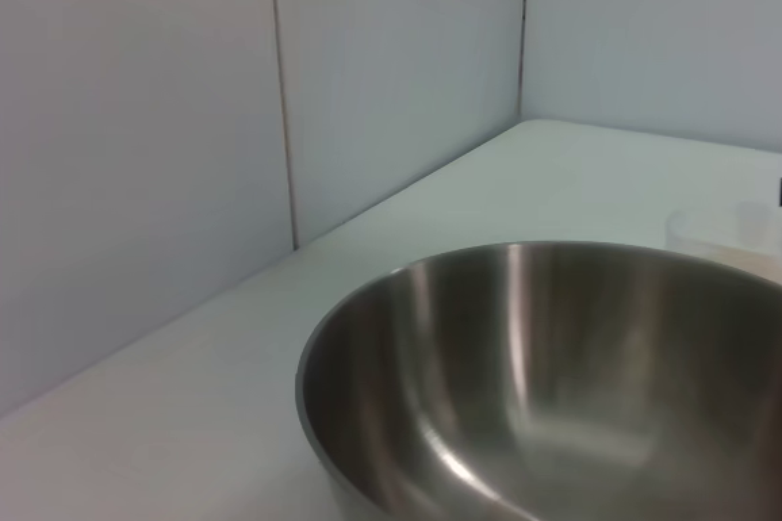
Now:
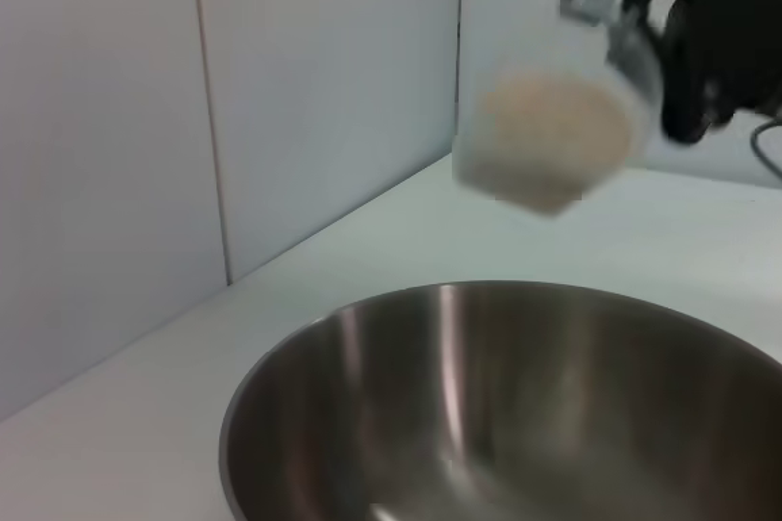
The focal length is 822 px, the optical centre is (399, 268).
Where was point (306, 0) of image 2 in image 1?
out of view
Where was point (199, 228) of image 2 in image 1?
[271, 190]
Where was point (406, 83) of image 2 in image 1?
[472, 55]
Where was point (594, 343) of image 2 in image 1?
[662, 303]
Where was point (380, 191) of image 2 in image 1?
[443, 163]
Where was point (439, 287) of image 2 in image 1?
[507, 246]
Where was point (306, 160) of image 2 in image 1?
[373, 128]
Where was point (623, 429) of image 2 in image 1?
[688, 389]
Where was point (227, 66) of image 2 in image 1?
[302, 33]
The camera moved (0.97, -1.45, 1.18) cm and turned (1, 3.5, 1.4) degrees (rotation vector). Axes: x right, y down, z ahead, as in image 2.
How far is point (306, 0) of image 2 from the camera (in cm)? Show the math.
Same point in image 1: out of view, so can't triangulate
Depth by eye ≈ 60.2 cm
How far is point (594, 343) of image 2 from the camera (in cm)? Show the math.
Same point in image 1: (662, 303)
Lens distortion: small
With the camera's turn undone = (662, 303) rotated by (-1, -3.5, -1.4) degrees = (609, 311)
Shift in y = 311 − 343 = -32 px
Pixels from centre = 311 − 268 = 43 px
Depth = (focal length × move down − pixels from centre × move ahead) ÷ shift = (822 × (-1.45) − 43 × 1.18) ÷ (-32) = (-1191.9 − 50.74) ÷ (-32) = -1242.64 ÷ (-32) = 38.8 cm
